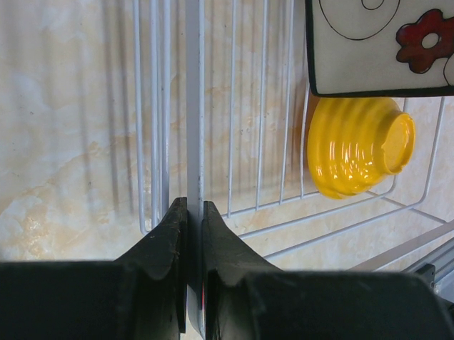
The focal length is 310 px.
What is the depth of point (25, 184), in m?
0.189
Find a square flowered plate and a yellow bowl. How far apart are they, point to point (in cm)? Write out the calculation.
Square flowered plate: at (397, 47), depth ≈ 20.5 cm
Yellow bowl: at (360, 142), depth ≈ 28.0 cm
Gap in the image plane ≈ 5.9 cm
Depth gap = 28.0 - 20.5 = 7.5 cm
Straight-line distance = √(gap in the image plane² + depth gap²) = √(5.9² + 7.5²) = 9.5 cm
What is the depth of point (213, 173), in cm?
26.4
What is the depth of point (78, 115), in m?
0.199
